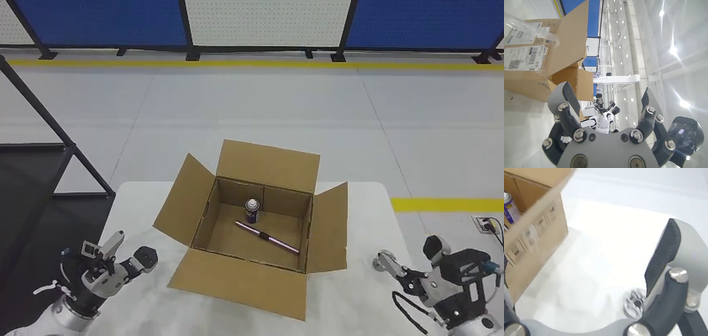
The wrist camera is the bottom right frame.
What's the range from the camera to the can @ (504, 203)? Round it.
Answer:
I'd estimate 42 cm.
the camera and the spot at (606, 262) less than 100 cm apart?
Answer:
yes
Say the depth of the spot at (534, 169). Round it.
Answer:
Roughly 37 cm from the viewpoint.
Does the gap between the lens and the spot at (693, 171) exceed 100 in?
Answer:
no
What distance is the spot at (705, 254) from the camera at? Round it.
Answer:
The spot at (705, 254) sits about 9 cm away.
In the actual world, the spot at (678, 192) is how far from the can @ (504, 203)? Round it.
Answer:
~148 cm
